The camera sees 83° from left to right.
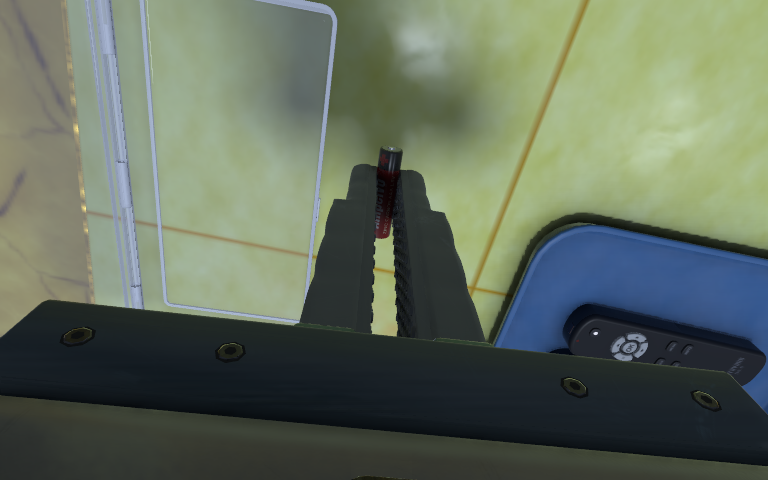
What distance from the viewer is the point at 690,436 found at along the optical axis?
0.069 metres

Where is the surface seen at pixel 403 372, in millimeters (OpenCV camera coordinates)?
(3, 22, 72)

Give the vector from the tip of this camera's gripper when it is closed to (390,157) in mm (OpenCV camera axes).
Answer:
(2, -13, -17)

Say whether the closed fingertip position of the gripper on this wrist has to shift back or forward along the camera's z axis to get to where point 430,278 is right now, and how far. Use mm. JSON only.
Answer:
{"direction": "back", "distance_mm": 88}

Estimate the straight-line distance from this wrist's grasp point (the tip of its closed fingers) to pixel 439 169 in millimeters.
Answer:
84

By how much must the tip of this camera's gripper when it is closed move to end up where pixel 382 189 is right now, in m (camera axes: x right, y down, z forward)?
(-0.001, 0.000, -0.010)

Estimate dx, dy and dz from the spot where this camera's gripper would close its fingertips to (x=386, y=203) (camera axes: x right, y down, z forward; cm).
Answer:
(0.1, 0.6, -0.7)

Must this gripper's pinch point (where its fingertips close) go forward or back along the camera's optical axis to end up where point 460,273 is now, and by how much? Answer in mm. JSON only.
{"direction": "back", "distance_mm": 83}

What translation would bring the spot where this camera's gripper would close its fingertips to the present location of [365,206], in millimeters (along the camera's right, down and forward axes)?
(-7, 11, -50)

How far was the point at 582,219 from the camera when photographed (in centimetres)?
29.6

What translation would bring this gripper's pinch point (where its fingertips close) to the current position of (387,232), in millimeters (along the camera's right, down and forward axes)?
(1, 20, 2)

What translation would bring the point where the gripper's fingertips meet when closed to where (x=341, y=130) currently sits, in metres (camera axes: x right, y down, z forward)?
(-0.027, -0.044, 0.061)

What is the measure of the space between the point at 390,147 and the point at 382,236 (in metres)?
0.043

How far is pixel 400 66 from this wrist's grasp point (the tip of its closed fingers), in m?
0.089

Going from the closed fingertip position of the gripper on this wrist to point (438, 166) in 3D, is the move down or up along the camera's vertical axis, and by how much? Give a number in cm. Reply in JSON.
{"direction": "up", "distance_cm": 2.4}

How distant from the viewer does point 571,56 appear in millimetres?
248

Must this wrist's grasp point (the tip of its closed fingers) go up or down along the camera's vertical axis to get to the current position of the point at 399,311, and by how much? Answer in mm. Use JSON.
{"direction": "down", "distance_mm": 45}

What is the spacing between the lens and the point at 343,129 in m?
0.268
